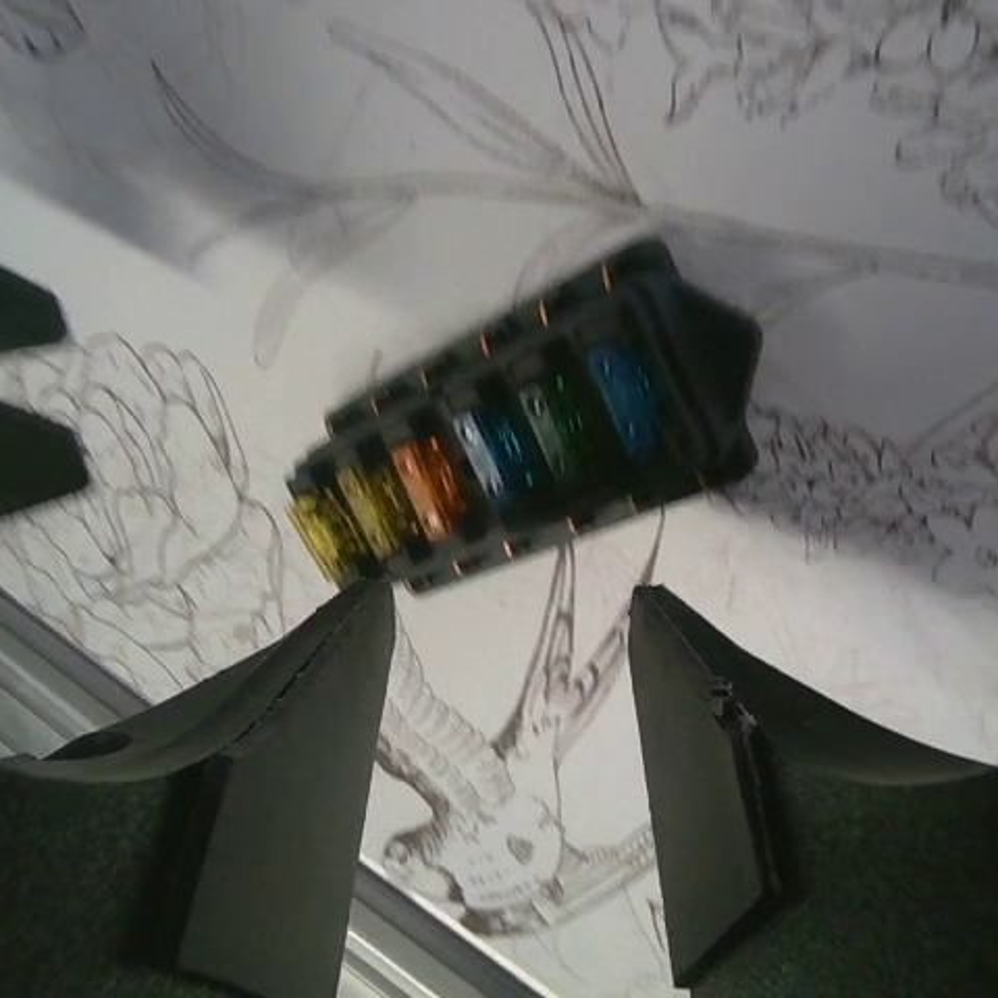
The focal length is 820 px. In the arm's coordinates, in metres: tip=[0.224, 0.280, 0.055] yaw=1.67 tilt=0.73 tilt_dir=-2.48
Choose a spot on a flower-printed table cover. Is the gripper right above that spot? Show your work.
Flower-printed table cover: at (269, 198)
Spot straight below the gripper: (589, 529)
Offset right in the picture ≈ -0.085 m
Offset up in the picture ≈ 0.077 m
Picture right, in the arm's axes = (cos(yaw), sin(yaw)) = (cos(1.67), sin(1.67)) = (-0.099, 0.995)
Picture up, in the arm's axes = (-sin(yaw), cos(yaw)) = (-0.995, -0.099)
Move = offset right * picture right + offset up * picture up = -0.085 * (-0.099, 0.995) + 0.077 * (-0.995, -0.099) = (-0.068, -0.092) m
Target = tip + move = (0.224, 0.280) + (-0.068, -0.092) = (0.156, 0.188) m
Distance to move = sqrt((-0.068)^2 + (-0.092)^2) = 0.114 m
Lined up (within 0.02 m)? 0.114 >= 0.02, so no
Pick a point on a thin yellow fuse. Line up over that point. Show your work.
Thin yellow fuse: at (323, 524)
Spot straight below the gripper: (589, 529)
Offset right in the picture ≈ -0.050 m
Offset up in the picture ≈ 0.005 m
Picture right, in the arm's axes = (cos(yaw), sin(yaw)) = (cos(1.67), sin(1.67)) = (-0.099, 0.995)
Picture up, in the arm's axes = (-sin(yaw), cos(yaw)) = (-0.995, -0.099)
Move = offset right * picture right + offset up * picture up = -0.050 * (-0.099, 0.995) + 0.005 * (-0.995, -0.099) = (0.000, -0.050) m
Target = tip + move = (0.224, 0.280) + (0.000, -0.050) = (0.224, 0.230) m
Distance to move = sqrt(0.000^2 + (-0.050)^2) = 0.050 m
Lined up to begin with (within 0.02 m)? 0.050 >= 0.02, so no
